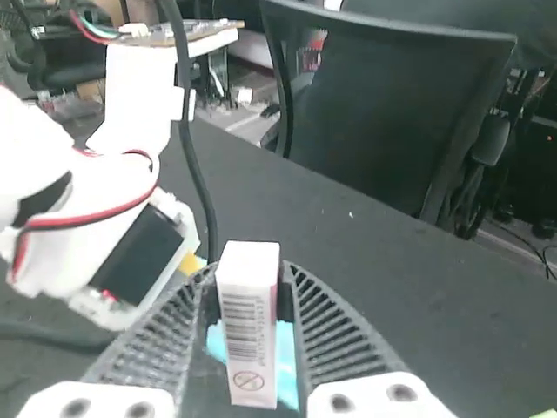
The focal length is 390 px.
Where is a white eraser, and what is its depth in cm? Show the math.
Position in the image: (250, 326)
Opposite edges: (222, 324), (275, 325)
Size in pixels = sqrt((275 - 222)^2 + (325 - 324)^2) = 53 px
Real size: about 1.7 cm
Depth = focal length * real size / size in pixels = 390 * 1.7 / 53 = 12.5 cm
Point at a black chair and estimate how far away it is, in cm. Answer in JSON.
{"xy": [391, 96], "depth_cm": 61.9}
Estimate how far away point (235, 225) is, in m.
0.474
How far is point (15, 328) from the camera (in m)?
0.359
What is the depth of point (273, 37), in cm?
68.1
